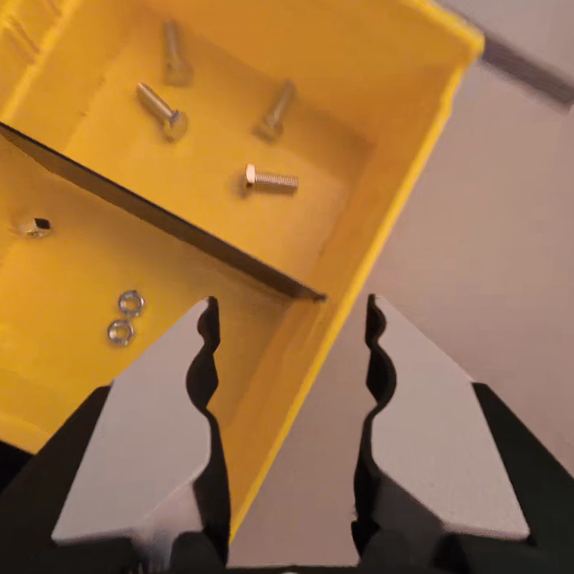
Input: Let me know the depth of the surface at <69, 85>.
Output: 9.9 inches
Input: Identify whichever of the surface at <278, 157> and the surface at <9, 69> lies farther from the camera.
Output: the surface at <278, 157>
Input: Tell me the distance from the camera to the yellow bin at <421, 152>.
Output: 7.4 inches
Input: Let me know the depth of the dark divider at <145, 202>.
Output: 7.9 inches
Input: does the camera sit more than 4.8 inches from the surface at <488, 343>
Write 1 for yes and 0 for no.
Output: 1
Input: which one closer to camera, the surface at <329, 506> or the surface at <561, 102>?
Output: the surface at <329, 506>
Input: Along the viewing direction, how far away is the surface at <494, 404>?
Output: 3.2 inches
